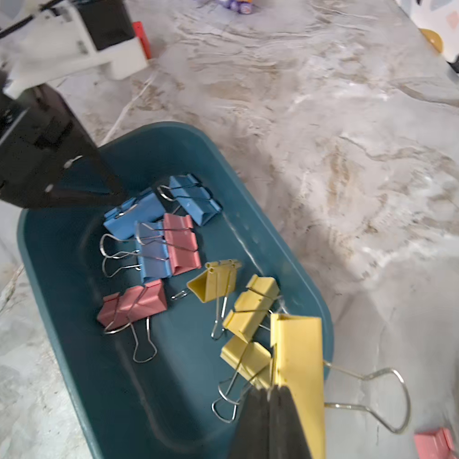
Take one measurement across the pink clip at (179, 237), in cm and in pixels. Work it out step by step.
True span ≈ 5.1 cm
Edge pixels: (175, 215), (187, 271)
Apparent span = √((187 − 175)² + (271 − 215)²) = 57 px
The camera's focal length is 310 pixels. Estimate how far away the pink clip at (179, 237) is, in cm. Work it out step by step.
Distance from the camera = focal length × true span / apparent span = 310 × 5.1 / 57 = 27.7 cm
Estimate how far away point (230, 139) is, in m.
0.348
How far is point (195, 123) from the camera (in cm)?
35.8
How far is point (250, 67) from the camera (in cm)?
39.2
